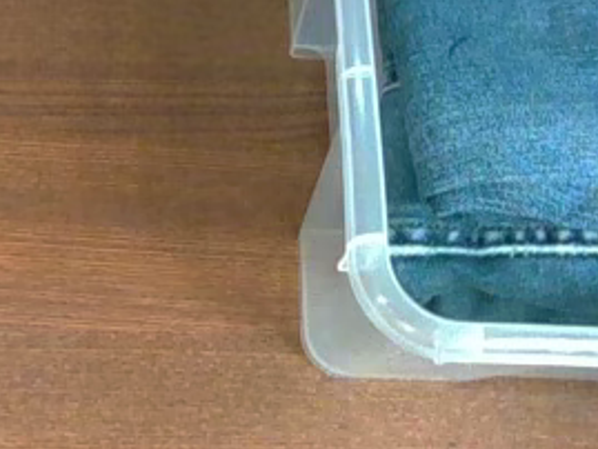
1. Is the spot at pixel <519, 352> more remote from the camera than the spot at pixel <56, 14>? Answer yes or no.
No
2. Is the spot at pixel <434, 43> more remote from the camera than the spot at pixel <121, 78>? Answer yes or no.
No
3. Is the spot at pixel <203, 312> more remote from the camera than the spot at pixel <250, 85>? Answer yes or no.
No
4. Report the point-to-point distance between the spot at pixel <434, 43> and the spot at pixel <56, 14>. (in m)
0.217
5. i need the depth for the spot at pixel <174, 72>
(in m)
0.381
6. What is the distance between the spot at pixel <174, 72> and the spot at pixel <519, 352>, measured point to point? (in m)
0.235
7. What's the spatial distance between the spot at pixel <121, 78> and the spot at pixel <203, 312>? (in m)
0.132
